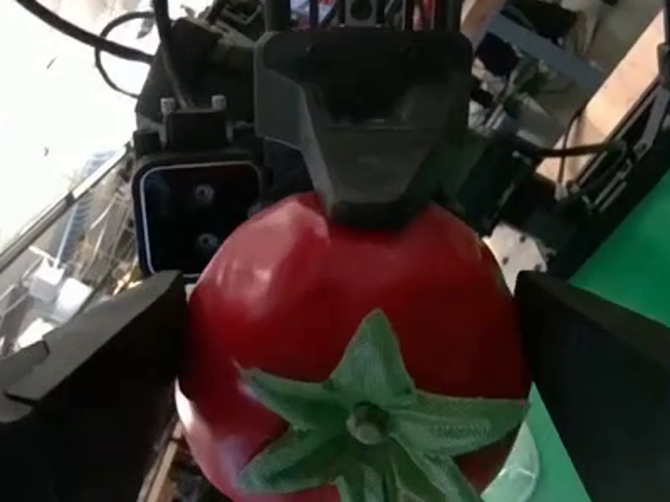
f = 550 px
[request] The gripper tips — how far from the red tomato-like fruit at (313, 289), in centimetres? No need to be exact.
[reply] 3
